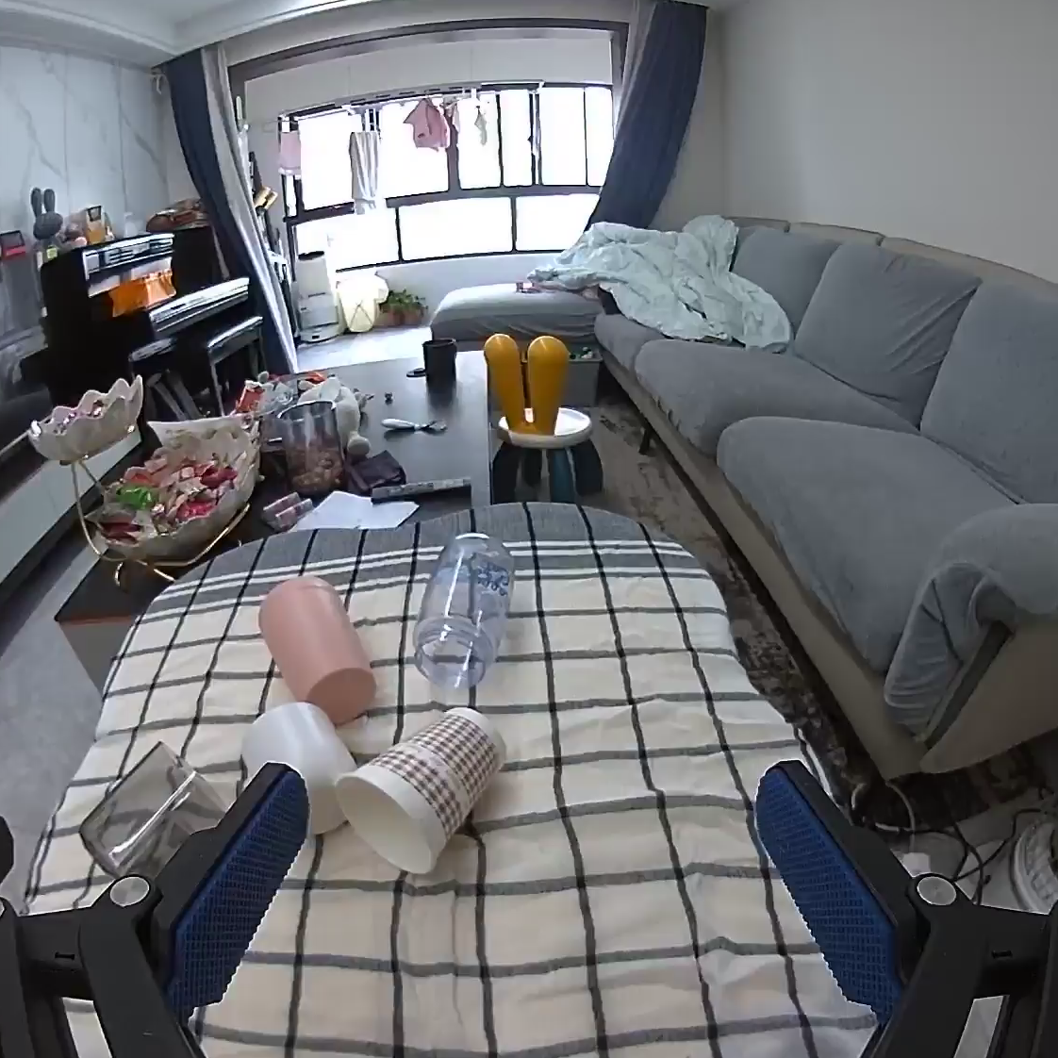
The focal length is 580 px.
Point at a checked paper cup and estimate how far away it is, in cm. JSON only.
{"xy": [410, 799], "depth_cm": 28.6}
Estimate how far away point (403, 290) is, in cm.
414.5
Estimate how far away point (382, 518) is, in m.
0.812
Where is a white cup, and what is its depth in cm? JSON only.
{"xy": [295, 735], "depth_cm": 32.4}
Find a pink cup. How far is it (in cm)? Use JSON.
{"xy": [311, 636], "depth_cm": 39.7}
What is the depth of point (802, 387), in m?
1.318
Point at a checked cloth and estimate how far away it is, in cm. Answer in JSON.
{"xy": [604, 990], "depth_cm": 25.5}
